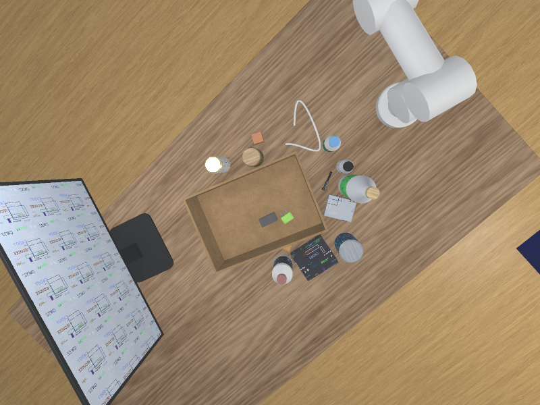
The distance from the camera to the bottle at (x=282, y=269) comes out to 94.6 cm.
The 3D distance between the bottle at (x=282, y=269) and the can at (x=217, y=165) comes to 37.8 cm.
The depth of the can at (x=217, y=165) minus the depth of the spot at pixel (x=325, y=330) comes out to -17.5 cm.
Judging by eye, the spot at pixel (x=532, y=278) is 174.3 cm from the camera.
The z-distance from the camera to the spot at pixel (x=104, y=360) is 74.0 cm.
